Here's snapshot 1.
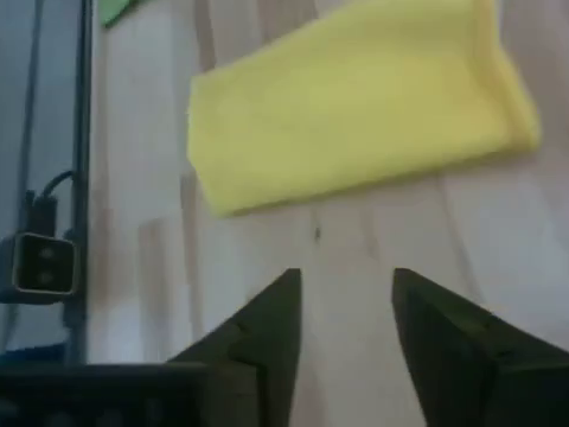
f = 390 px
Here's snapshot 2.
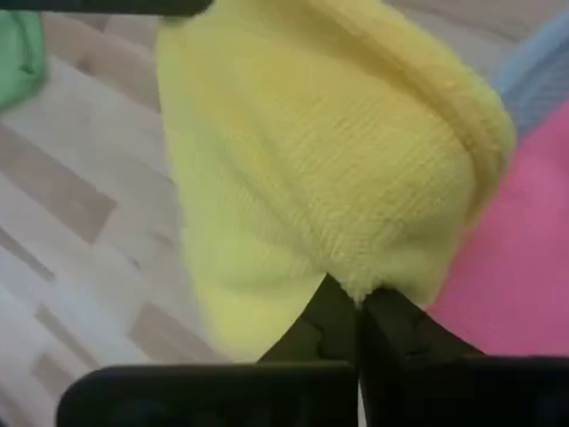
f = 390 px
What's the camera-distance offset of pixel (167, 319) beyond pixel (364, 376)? Depth difference is 24.2 centimeters.
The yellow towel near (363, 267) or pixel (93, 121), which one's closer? the yellow towel near (363, 267)
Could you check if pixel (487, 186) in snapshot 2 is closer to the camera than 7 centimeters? no
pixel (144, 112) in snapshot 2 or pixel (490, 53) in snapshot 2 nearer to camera Should be pixel (490, 53) in snapshot 2.
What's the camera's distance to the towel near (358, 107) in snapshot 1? That's 23.7 centimeters.
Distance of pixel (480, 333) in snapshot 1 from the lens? 6.4 centimeters, roughly.
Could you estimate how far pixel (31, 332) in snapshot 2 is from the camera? Around 37.1 centimeters.
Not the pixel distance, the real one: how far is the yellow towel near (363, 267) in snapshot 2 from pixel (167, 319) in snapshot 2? It comes to 26.9 centimeters.
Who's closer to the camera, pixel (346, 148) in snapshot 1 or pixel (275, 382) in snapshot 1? Pixel (275, 382) in snapshot 1 is closest.
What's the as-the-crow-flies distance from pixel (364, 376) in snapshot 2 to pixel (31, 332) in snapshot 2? Estimated: 39.1 centimeters.
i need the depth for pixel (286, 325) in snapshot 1 8.4 centimeters.
